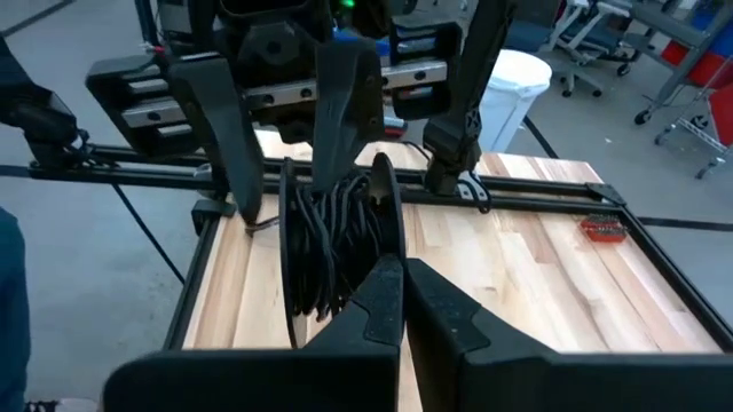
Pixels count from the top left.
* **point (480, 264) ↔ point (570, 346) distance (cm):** 15.9
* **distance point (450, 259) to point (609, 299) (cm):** 25.0
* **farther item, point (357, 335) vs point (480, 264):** point (480, 264)
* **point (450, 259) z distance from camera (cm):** 57.0
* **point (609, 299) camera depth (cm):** 56.1
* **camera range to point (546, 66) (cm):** 176.5
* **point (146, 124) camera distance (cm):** 19.2
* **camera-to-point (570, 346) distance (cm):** 48.9
